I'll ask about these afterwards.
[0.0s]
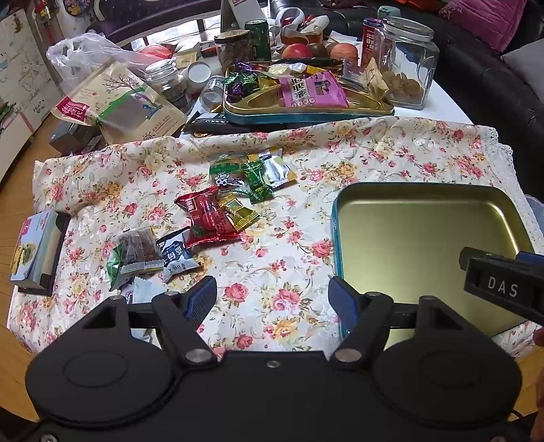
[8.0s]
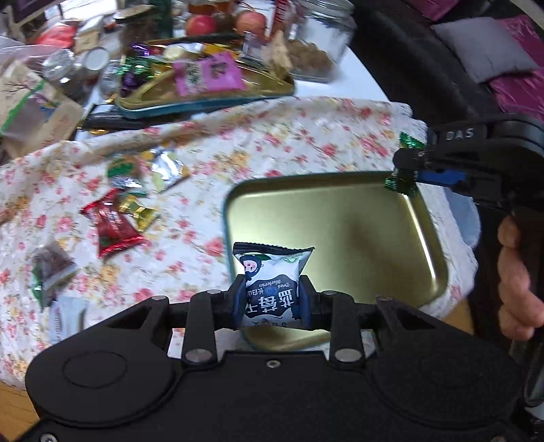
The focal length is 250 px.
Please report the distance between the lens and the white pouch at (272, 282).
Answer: about 132 mm
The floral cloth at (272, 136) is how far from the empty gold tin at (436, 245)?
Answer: about 313 mm
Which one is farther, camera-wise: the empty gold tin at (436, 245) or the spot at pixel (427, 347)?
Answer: the empty gold tin at (436, 245)
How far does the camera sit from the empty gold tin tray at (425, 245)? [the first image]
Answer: about 278 mm
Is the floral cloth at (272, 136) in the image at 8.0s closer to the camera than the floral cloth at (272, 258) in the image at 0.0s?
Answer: no
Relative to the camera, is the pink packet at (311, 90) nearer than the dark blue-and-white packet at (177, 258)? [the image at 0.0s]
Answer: no
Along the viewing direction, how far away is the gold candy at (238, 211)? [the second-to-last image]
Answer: about 312 mm
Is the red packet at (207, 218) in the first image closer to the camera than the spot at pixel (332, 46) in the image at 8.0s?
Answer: yes
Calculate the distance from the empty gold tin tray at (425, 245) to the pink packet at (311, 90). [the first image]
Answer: about 295 mm
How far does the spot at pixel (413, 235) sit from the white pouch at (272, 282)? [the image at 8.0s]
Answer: about 322 mm
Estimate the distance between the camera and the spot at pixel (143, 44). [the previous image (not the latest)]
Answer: about 1987 mm
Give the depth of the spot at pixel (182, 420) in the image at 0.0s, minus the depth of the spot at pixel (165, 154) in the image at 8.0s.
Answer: -287 mm
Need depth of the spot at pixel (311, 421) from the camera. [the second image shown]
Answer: about 39 mm
